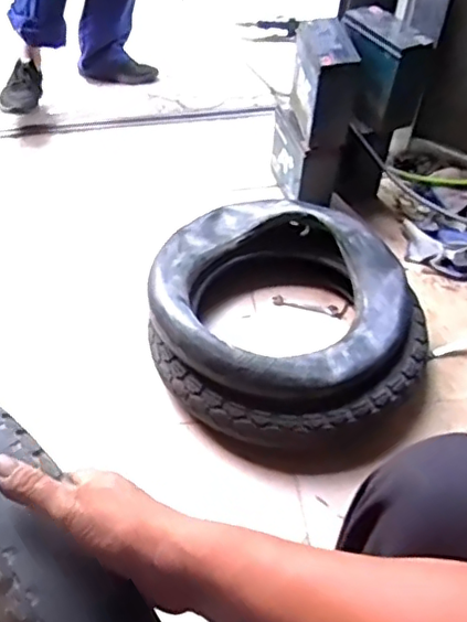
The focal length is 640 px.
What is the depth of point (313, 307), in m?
1.157
